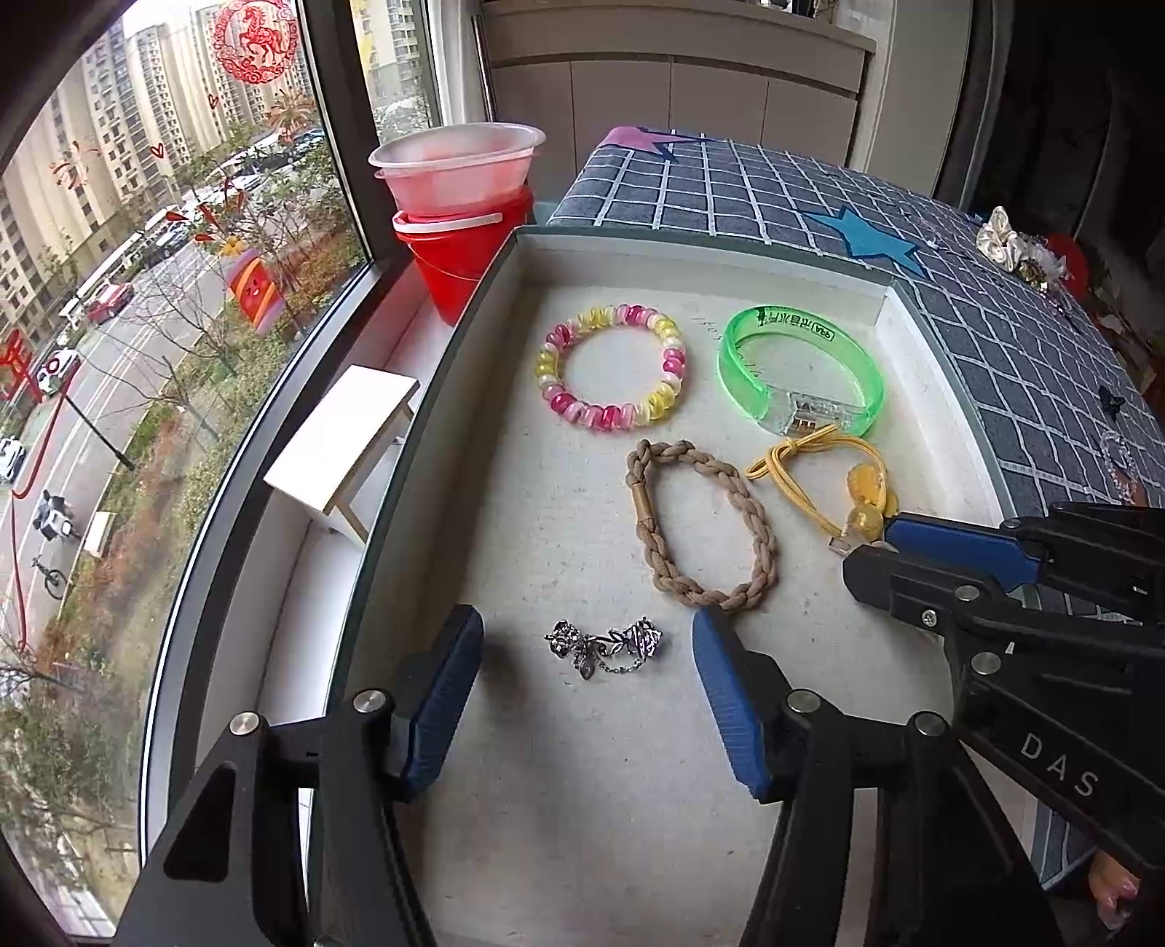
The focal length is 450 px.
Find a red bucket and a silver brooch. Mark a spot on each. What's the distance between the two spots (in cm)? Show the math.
Red bucket: at (452, 255), depth ≈ 85.9 cm
Silver brooch: at (603, 644), depth ≈ 12.5 cm
Offset across the image ≈ 65.5 cm
Depth offset = 85.9 − 12.5 = 73.4 cm
Total distance = √(offset across the image² + depth offset²) = √(65.5² + 73.4²) = 98.4 cm
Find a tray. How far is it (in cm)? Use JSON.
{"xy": [939, 350], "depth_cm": 15.2}
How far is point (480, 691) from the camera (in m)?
0.119
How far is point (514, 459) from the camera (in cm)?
16.1
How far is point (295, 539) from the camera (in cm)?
74.7
